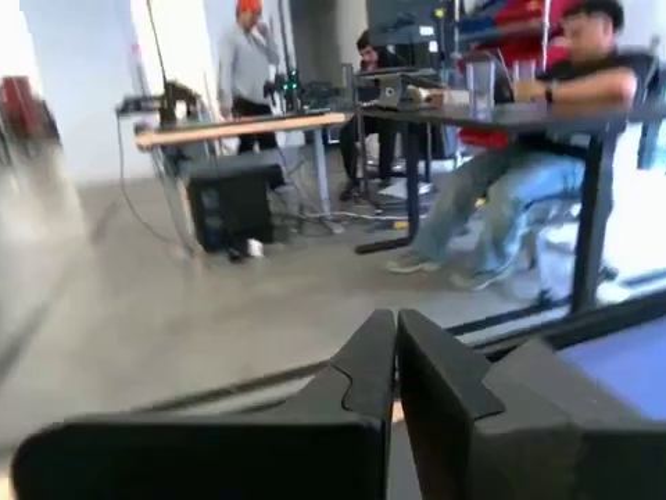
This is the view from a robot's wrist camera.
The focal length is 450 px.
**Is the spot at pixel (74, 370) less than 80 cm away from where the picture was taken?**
No.

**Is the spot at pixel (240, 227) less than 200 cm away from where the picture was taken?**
No.

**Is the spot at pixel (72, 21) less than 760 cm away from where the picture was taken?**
Yes.

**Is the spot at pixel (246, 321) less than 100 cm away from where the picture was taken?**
No.

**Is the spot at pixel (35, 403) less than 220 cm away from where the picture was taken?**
Yes.

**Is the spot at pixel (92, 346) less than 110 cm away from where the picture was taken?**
No.

